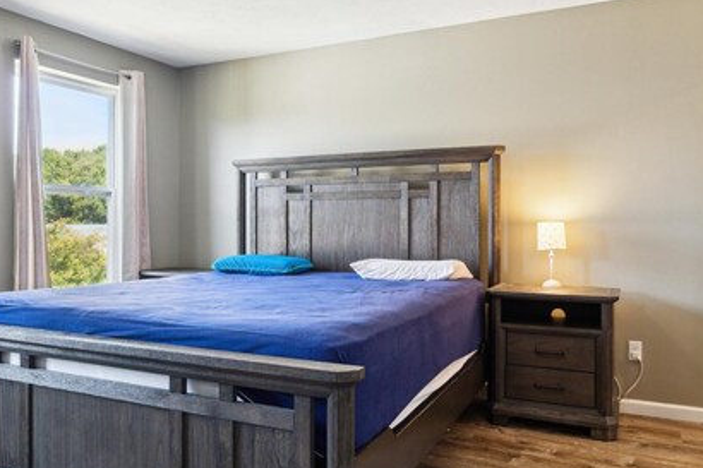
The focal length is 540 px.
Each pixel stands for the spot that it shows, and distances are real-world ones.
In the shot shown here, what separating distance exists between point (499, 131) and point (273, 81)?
6.25 ft

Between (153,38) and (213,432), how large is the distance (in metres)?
3.36

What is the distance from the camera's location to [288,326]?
1.74 m

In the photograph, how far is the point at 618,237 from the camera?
3.24m

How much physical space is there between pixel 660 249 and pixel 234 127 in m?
3.34

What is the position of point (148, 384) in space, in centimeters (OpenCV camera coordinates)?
(-68, 51, 182)

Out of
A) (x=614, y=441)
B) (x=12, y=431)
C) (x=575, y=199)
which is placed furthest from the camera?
(x=575, y=199)

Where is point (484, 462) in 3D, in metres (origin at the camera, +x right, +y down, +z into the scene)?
(0.63, 1.08, 2.51)

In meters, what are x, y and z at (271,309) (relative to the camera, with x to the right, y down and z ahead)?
(-0.32, 0.30, 2.16)

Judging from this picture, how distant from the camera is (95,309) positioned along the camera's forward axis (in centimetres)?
209

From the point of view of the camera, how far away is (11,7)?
3540mm

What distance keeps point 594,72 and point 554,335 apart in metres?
1.64

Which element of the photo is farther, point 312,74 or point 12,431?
point 312,74

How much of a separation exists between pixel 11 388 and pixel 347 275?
1.98m

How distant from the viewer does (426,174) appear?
143 inches

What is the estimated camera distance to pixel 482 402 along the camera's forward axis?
3.36 metres

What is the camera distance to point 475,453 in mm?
2609

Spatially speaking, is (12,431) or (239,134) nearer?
(12,431)

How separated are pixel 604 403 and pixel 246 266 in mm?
2329

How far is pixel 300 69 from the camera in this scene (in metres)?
4.32

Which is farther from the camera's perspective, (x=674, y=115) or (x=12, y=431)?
(x=674, y=115)

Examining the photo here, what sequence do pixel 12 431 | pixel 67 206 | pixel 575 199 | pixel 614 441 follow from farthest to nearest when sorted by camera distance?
pixel 67 206, pixel 575 199, pixel 614 441, pixel 12 431

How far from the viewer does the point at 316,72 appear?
425 centimetres
